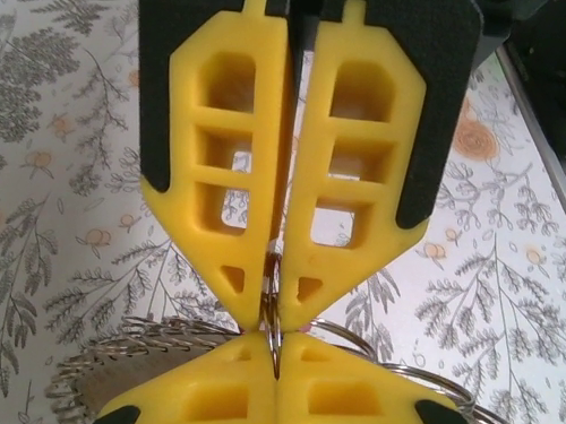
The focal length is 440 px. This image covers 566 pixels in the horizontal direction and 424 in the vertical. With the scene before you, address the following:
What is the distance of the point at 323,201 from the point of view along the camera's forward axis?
0.08 metres

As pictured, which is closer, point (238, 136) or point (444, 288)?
point (238, 136)

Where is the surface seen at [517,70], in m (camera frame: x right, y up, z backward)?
(0.206, 0.124, -0.385)

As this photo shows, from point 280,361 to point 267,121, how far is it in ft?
0.14

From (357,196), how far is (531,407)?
225 millimetres

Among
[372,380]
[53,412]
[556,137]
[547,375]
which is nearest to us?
[372,380]

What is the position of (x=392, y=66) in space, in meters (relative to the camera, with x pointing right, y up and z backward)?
(0.018, 0.025, -0.074)

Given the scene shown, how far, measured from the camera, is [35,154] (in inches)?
10.65

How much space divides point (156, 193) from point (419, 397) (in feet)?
0.19

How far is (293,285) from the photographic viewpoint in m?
0.09

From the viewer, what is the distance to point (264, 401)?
0.07 metres

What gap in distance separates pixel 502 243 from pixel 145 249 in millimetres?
224

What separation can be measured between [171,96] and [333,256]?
0.04 metres

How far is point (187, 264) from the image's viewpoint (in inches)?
9.85

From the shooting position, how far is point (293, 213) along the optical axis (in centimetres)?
8.3

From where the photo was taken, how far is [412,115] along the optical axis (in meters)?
0.08

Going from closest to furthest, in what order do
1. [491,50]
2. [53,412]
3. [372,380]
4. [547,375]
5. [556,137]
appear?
[372,380] → [491,50] → [53,412] → [547,375] → [556,137]

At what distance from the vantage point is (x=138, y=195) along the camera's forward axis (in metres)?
0.27

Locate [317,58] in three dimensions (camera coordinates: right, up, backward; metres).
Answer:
(0.006, 0.026, -0.074)

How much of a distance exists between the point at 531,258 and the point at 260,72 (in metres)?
0.27

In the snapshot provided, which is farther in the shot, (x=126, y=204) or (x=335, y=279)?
(x=126, y=204)

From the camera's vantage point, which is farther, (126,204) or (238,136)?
(126,204)

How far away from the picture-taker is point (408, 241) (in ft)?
0.27
